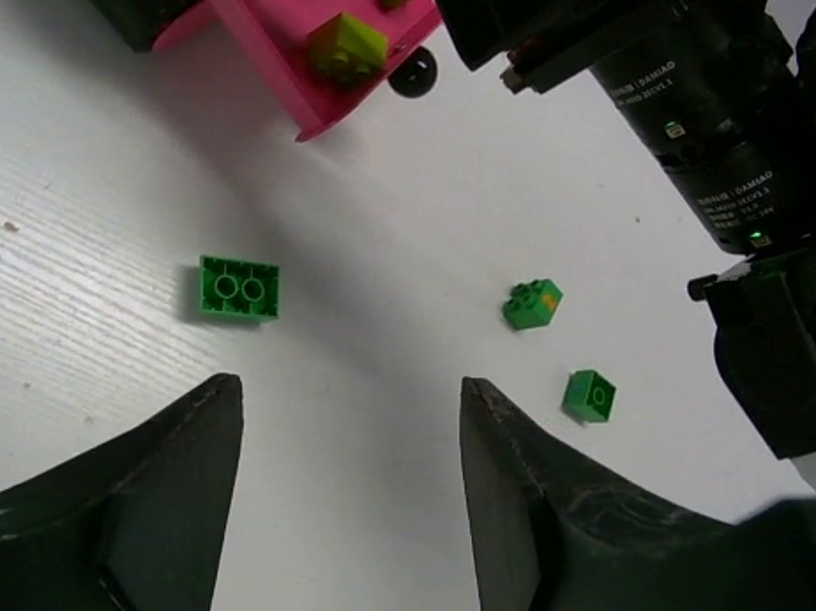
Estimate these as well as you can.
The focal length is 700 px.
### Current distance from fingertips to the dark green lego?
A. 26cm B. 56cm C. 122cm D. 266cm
A

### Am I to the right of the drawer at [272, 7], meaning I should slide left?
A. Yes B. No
A

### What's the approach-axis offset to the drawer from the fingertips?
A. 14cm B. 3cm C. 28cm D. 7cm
C

